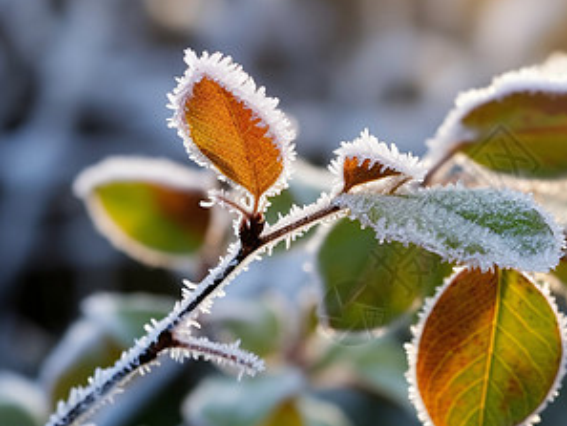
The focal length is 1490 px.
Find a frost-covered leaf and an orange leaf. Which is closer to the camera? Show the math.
Frost-covered leaf: pixel (564, 119), depth ≈ 23.1 cm
Orange leaf: pixel (231, 125), depth ≈ 19.9 cm
Compare the depths: 19.9 < 23.1
Answer: orange leaf
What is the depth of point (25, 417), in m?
0.32
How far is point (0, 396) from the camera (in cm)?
31.7
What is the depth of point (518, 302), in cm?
21.0
